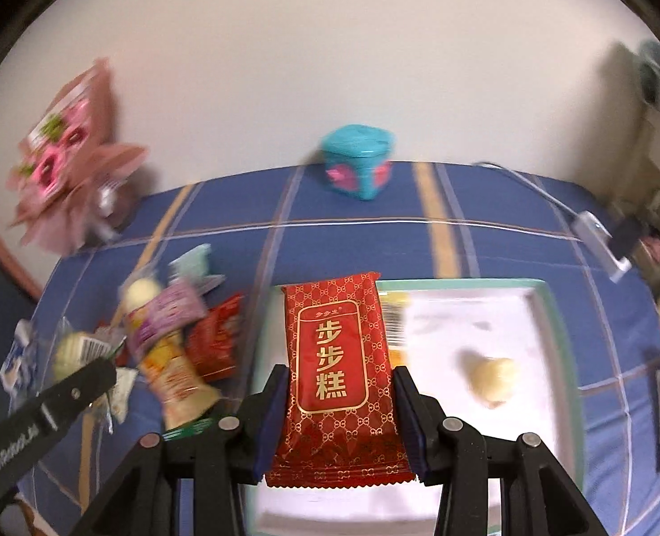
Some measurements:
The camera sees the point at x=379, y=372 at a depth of 4.2 in.
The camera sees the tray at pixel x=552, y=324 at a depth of 8.3 in.
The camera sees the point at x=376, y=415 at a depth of 3.7 in.
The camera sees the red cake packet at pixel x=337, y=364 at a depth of 4.4 in.
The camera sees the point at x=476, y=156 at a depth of 15.9 in.
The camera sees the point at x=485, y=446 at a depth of 2.2 in.
